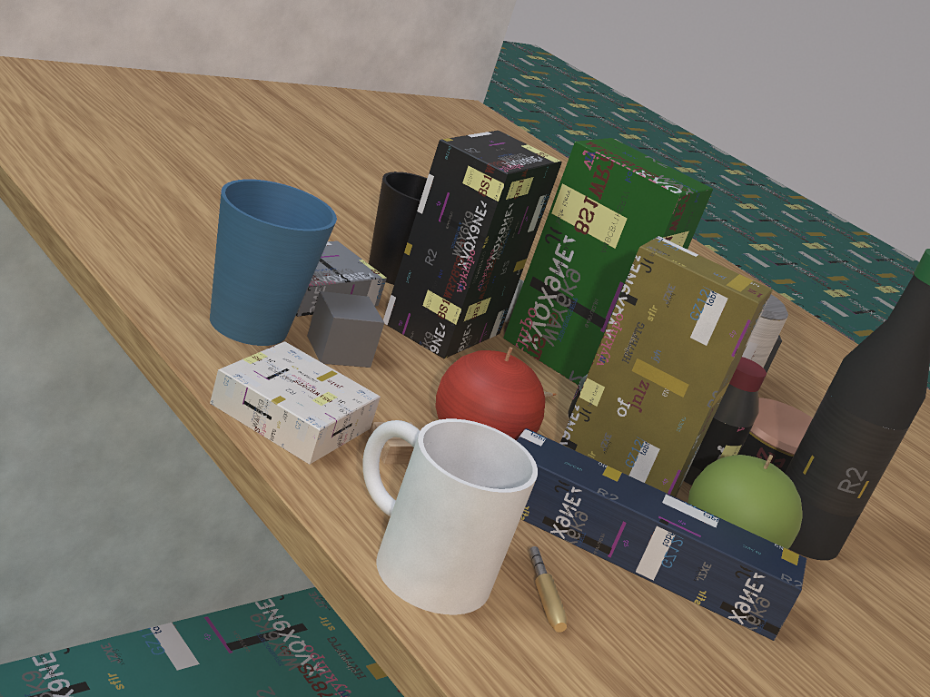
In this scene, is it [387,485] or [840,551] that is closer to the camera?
[387,485]

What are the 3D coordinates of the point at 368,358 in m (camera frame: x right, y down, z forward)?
(-0.073, 0.008, 0.895)

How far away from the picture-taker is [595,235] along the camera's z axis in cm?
94.7

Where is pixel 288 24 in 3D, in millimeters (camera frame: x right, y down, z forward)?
(-217, -399, 1453)

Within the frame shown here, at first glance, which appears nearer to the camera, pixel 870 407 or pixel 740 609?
pixel 740 609

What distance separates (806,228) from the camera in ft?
17.29

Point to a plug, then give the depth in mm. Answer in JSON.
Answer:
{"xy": [549, 593], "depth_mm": 701}

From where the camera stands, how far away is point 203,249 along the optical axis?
99.5cm

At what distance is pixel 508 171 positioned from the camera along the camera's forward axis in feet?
2.90

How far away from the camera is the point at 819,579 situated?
0.83 meters

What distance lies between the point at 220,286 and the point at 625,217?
1.040 feet

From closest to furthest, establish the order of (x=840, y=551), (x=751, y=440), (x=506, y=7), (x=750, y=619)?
(x=750, y=619)
(x=840, y=551)
(x=751, y=440)
(x=506, y=7)

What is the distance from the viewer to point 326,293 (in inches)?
35.27

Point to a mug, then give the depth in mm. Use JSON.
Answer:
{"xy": [447, 513], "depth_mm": 641}

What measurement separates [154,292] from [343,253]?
0.17 meters

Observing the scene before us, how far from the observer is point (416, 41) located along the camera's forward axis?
62.55 inches

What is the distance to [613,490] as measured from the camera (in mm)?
763

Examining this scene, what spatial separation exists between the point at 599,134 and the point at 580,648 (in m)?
5.10

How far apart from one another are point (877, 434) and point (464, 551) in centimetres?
32.6
